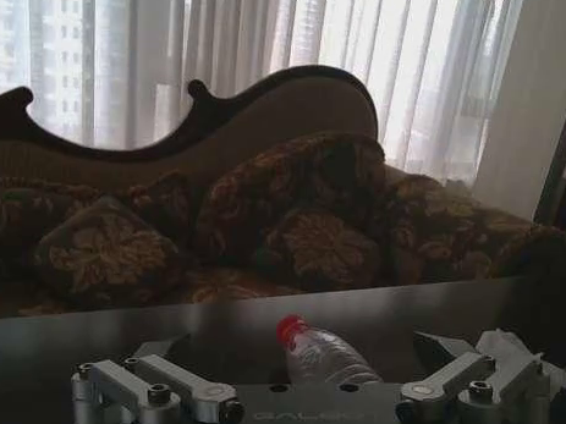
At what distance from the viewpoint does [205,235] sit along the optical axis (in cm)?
155.6

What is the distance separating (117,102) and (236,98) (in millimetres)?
674

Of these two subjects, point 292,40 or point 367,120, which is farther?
point 292,40

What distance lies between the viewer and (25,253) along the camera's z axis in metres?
1.294

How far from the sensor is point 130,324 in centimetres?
50.1

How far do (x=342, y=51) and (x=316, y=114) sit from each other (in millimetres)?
881

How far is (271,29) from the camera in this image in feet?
7.811

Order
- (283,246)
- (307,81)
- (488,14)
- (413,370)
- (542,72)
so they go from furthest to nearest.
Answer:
(488,14)
(542,72)
(307,81)
(283,246)
(413,370)

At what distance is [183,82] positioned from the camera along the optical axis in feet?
7.309

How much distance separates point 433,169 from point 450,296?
2508mm

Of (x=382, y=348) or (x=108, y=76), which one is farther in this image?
(x=108, y=76)

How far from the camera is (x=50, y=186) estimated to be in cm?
141.0

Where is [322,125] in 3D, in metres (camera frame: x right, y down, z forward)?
(0.149, -0.331, 1.857)

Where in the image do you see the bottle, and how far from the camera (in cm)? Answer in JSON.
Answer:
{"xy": [319, 354], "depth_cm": 38.7}

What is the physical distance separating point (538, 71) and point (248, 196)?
1572mm

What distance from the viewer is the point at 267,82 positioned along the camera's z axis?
1809mm

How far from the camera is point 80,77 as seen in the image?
80.87 inches

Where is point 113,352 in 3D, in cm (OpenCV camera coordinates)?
(-16.1, 13.3, 44.9)
